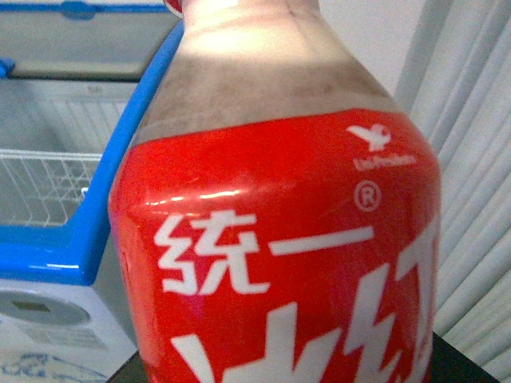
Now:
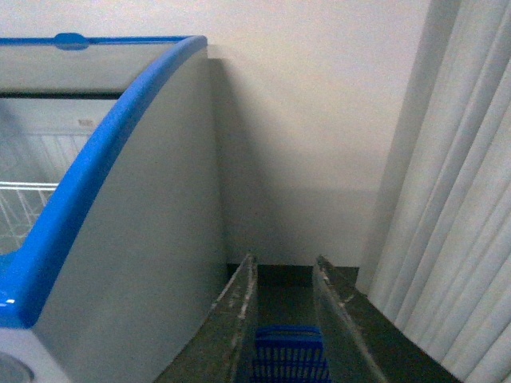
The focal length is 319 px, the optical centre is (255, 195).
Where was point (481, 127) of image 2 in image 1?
[465, 110]
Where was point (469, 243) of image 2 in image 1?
[444, 213]
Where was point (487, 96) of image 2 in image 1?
[473, 81]
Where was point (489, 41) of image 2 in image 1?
[481, 29]
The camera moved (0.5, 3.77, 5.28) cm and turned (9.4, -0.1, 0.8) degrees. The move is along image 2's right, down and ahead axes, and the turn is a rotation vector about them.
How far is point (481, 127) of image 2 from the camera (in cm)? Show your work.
In image 1: (465, 110)
Lens distortion: small
Corrected for the turn = (465, 110) rotated by (-9.4, 0.1, -0.8) degrees = (459, 161)
Shift in y = 161 - 127 = 34 px
Pixels from centre = 161 - 195 = -34 px
Depth = (focal length × move down - pixels from centre × move ahead) / shift = (319 × 3.77 - (-34) × 5.28) / 34 = (1202.63 - (-179.52)) / 34 = 1382.15 / 34 = 40.7 cm
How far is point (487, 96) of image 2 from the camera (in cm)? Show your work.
In image 1: (473, 81)
Lens distortion: small
Corrected for the turn = (473, 81) rotated by (-9.4, 0.1, -0.8) degrees = (463, 134)
Shift in y = 134 - 96 = 38 px
Pixels from centre = 134 - 195 = -61 px
Depth = (focal length × move down - pixels from centre × move ahead) / shift = (319 × 3.77 - (-61) × 5.28) / 38 = (1202.63 - (-322.08)) / 38 = 1524.71 / 38 = 40.1 cm
